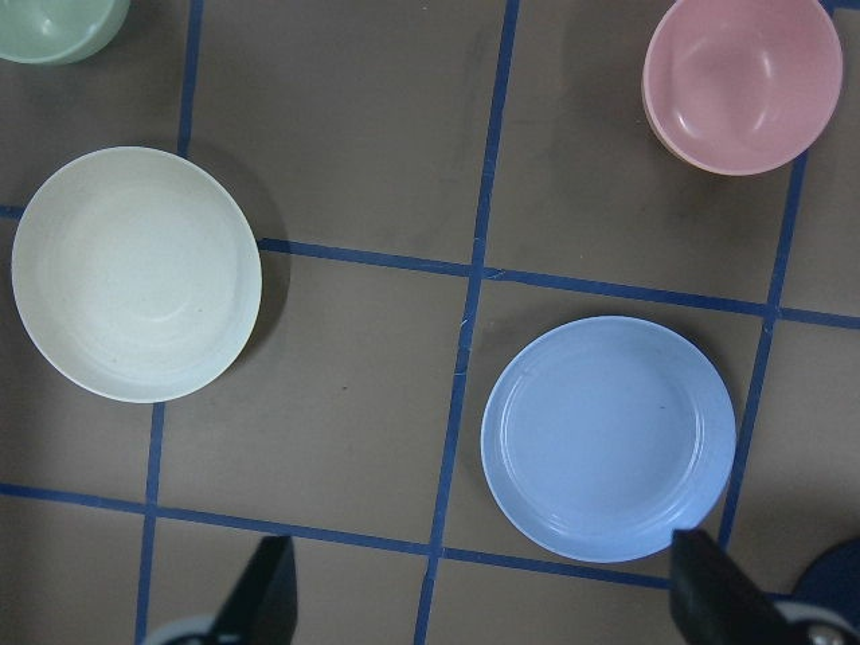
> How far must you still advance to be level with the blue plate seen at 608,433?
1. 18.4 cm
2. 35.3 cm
2
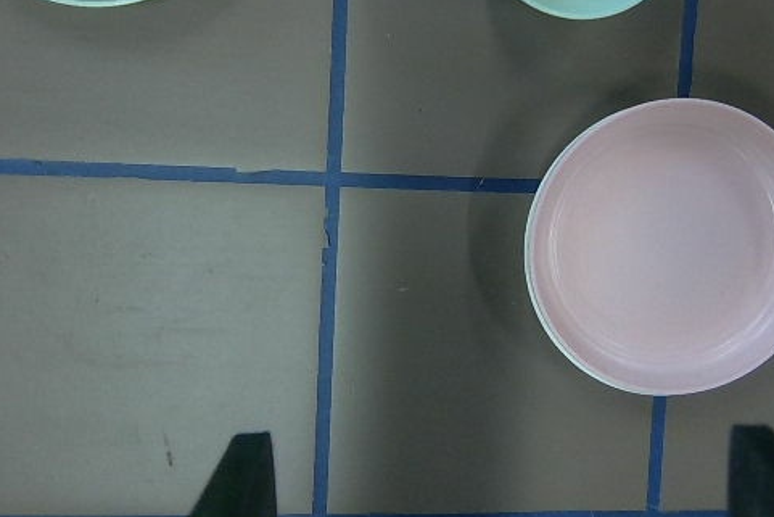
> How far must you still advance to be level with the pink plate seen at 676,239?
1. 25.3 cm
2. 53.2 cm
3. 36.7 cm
3
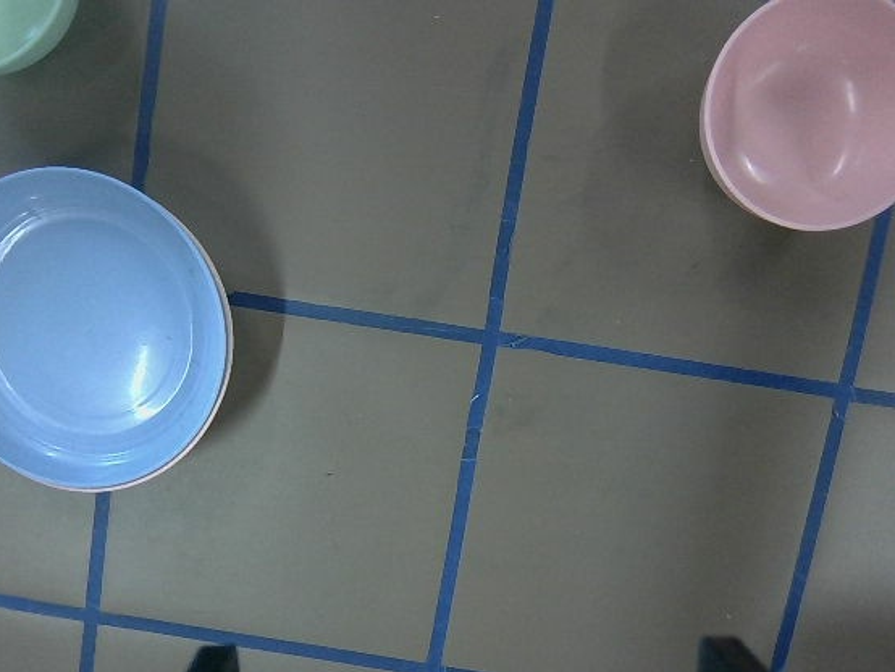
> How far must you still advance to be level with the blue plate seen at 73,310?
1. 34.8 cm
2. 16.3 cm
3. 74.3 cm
1
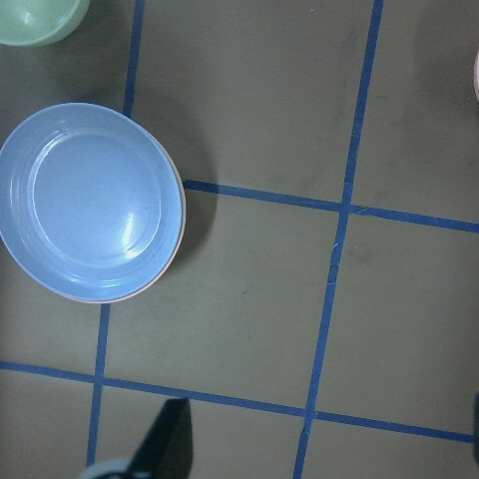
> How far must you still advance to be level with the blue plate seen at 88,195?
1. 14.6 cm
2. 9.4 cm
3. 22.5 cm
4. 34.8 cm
4
